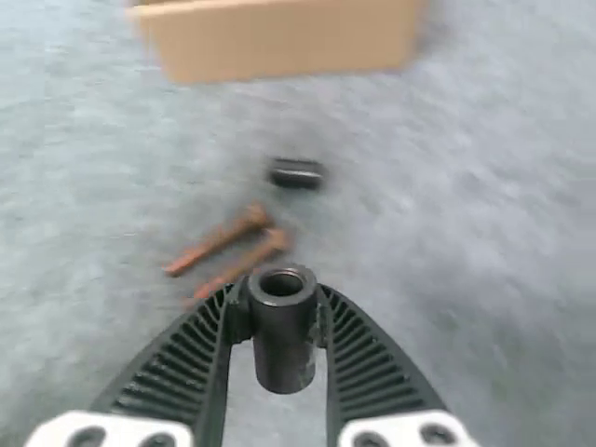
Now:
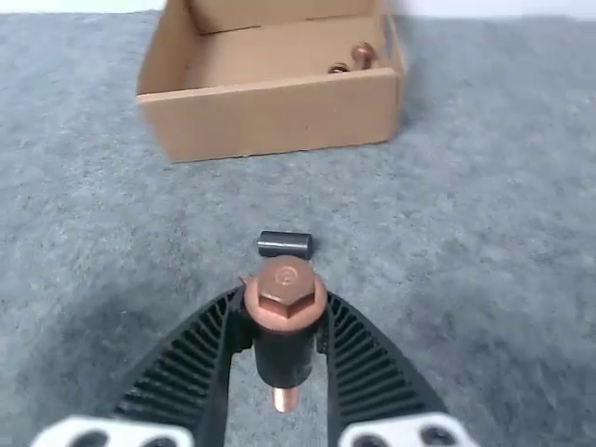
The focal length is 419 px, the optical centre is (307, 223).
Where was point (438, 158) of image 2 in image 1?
[454, 86]
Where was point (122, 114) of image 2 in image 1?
[118, 31]
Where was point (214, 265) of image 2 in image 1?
[221, 192]
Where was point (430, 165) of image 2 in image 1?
[446, 93]
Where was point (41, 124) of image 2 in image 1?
[32, 41]
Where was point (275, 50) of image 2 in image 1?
out of view
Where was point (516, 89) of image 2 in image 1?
[539, 15]
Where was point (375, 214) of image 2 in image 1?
[387, 143]
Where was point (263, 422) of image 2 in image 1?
hidden
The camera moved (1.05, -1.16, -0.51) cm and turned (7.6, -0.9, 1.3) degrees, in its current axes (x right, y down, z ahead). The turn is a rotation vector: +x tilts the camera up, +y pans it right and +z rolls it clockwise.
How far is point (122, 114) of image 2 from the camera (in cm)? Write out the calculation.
Same point in image 1: (118, 31)
Lens distortion: small
Corrected for the turn = (118, 31) rotated by (-7.6, 0.9, -1.3) degrees = (131, 100)
Shift in y = 100 - 114 = -14 px
Pixels from centre = 100 - 223 = -123 px
Depth = (focal length * move down - pixels from centre * move ahead) / shift = (419 * (-1.16) - (-123) * (-0.51)) / (-14) = (-486.04 - 62.73) / (-14) = -548.77 / (-14) = 39.2 cm
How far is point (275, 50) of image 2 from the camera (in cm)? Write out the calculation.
Same point in image 1: out of view, so can't triangulate
Estimated depth ≈ 41.8 cm
